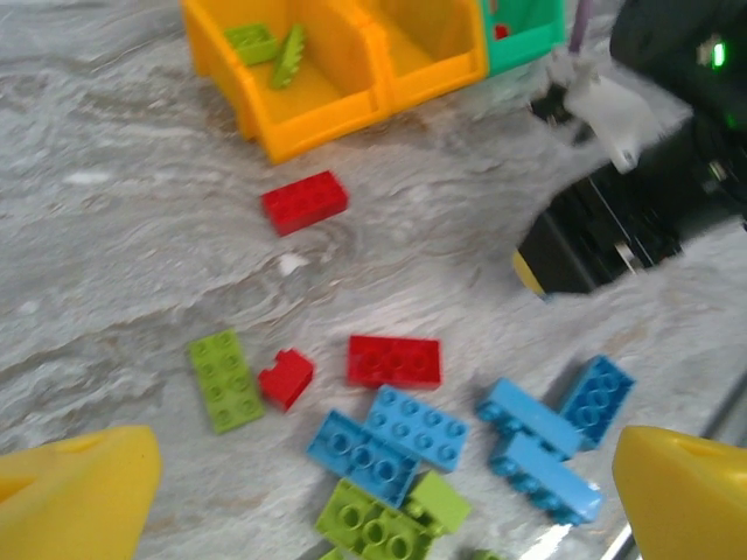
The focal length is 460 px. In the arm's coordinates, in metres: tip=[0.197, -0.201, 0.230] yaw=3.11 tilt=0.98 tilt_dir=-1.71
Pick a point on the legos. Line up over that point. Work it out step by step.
Legos: pixel (403, 427)
Going straight down, the gripper lands at: (334, 513)
Gap right in the picture ≈ 0.041 m
Gap up in the picture ≈ 0.049 m
Picture right, in the arm's axes = (cos(yaw), sin(yaw)) = (cos(3.11), sin(3.11)) = (-1.000, 0.032)
Picture up, in the arm's axes = (-sin(yaw), cos(yaw)) = (-0.032, -1.000)
Move = gap right × picture right + gap up × picture up = 0.041 × (-1.000, 0.032) + 0.049 × (-0.032, -1.000) = (-0.043, -0.048) m
New position = tip + move = (0.197, -0.201) + (-0.043, -0.048) = (0.154, -0.249) m
Length of the move = √((-0.043)² + (-0.048)²) = 0.064 m
Already lined up (within 0.02 m)? 0.064 ≥ 0.02, so no
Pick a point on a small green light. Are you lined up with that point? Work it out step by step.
Small green light: pixel (718, 53)
Going straight down, the gripper lands at: (334, 513)
Gap right in the picture ≈ 0.115 m
Gap up in the picture ≈ 0.132 m
Picture right, in the arm's axes = (cos(yaw), sin(yaw)) = (cos(3.11), sin(3.11)) = (-1.000, 0.032)
Picture up, in the arm's axes = (-sin(yaw), cos(yaw)) = (-0.032, -1.000)
Move = gap right × picture right + gap up × picture up = 0.115 × (-1.000, 0.032) + 0.132 × (-0.032, -1.000) = (-0.119, -0.128) m
New position = tip + move = (0.197, -0.201) + (-0.119, -0.128) = (0.078, -0.329) m
Length of the move = √((-0.119)² + (-0.128)²) = 0.175 m
Lined up (within 0.02 m)? 0.175 ≥ 0.02, so no
